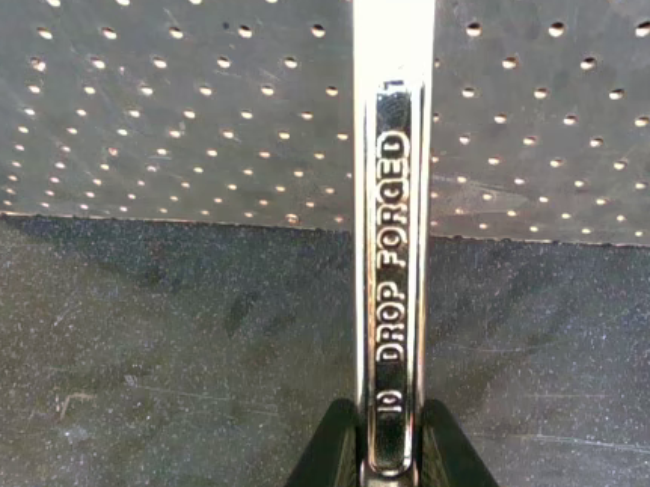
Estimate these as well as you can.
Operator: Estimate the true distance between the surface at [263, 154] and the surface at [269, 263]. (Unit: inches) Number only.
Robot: 2.8
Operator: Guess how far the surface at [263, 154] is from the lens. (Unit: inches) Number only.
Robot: 9.4
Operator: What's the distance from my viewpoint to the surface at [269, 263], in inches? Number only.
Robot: 11.3
